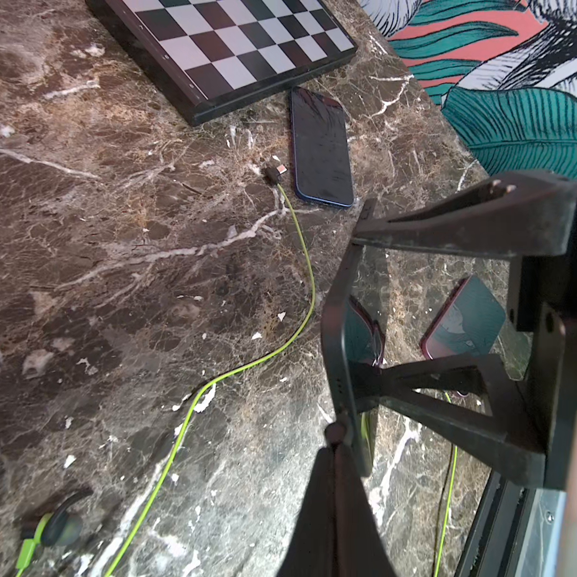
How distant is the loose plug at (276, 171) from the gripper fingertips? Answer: 28.8 centimeters from the fingertips.
